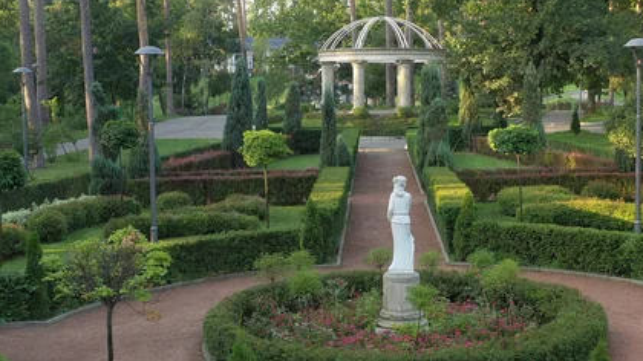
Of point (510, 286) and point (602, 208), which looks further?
point (602, 208)

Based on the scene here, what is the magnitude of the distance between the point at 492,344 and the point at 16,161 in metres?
13.1

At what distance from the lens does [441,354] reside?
35.6 ft

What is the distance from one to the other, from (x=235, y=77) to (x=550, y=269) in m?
20.9

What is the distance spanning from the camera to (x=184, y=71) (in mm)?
68256

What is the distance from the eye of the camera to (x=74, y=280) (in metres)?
8.48

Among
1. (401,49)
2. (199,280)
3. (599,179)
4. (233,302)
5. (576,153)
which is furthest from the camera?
(401,49)

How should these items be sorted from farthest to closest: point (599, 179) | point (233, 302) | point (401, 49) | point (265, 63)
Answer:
point (265, 63)
point (401, 49)
point (599, 179)
point (233, 302)

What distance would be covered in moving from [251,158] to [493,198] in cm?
817

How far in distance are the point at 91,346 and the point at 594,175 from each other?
1718 cm

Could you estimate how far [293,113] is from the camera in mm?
41819

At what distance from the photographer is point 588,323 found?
12069 mm

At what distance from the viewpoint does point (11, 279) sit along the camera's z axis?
1471 centimetres

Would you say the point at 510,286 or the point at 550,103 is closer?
the point at 510,286

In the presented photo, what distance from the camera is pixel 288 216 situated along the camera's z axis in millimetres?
24334

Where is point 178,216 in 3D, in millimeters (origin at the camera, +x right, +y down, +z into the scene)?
(-3554, 898, 20973)

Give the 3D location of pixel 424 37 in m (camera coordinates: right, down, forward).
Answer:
(6.51, -9.01, 52.65)

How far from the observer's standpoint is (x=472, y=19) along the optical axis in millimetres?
40342

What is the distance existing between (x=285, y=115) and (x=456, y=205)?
23514mm

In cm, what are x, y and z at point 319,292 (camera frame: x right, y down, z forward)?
(-4, 199, 1473)

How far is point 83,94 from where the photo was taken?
178 ft

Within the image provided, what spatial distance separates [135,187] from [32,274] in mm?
11620
